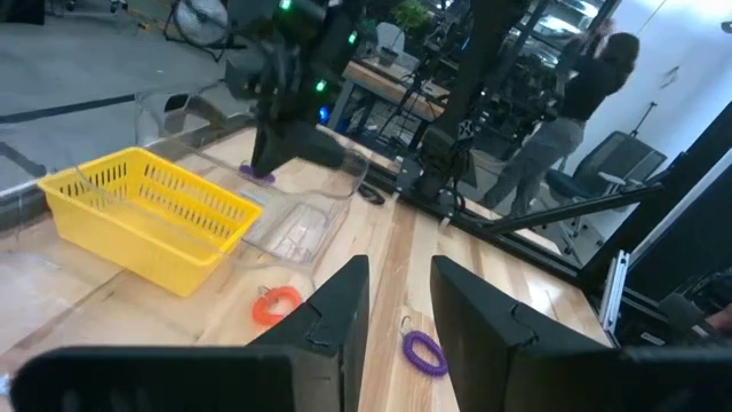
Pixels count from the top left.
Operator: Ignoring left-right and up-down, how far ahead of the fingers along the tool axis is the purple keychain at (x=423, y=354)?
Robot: 22.6 cm
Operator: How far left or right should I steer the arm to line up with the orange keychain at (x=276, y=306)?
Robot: left by 10.2 cm
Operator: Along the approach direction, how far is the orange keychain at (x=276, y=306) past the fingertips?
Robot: 21.2 cm
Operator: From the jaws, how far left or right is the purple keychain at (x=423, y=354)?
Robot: right by 4.9 cm
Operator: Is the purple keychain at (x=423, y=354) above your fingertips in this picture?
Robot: no
